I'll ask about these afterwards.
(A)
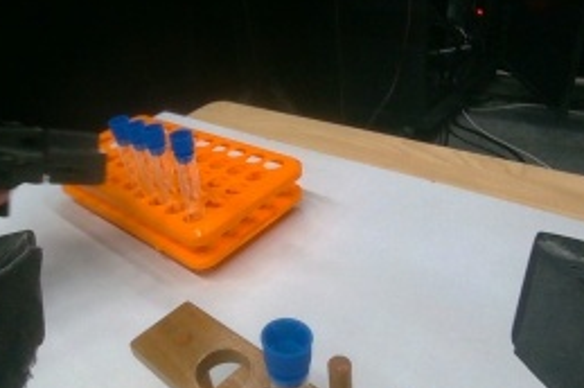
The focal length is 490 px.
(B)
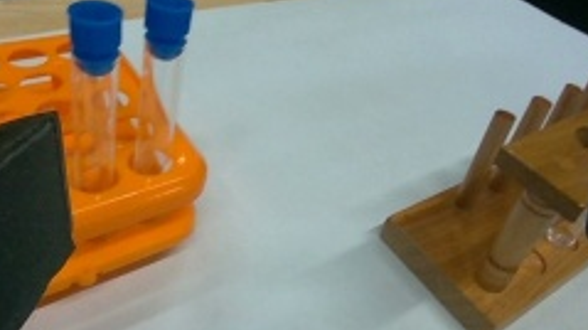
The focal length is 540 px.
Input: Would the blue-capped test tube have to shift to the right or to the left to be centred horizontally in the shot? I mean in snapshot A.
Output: right
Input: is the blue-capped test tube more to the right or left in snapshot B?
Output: left
